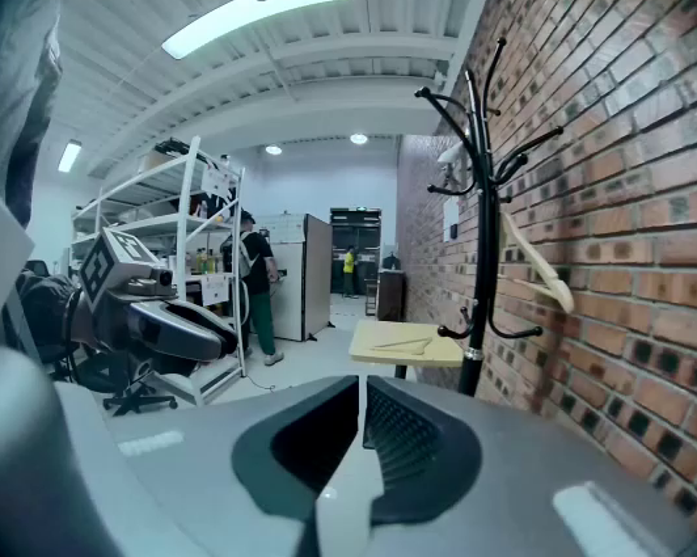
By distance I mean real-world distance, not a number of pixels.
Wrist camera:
Say how far point (343,186) is from point (446,123).
My estimate is 4.30 metres.
Is point (363,223) or is point (295,248) the farther one from the camera?
point (363,223)
Between point (363,223) and point (269,330), what's the distance?
Best guess: 3.80 metres.
Relative to the camera, is point (364,177) farther off than point (269,330)?
Yes
Estimate how far from the lens point (446,123) is.
Roughly 1.15 metres.
Which sits closer to the camera, point (343,186) or point (252,300), in this frame?
Point (252,300), I think.
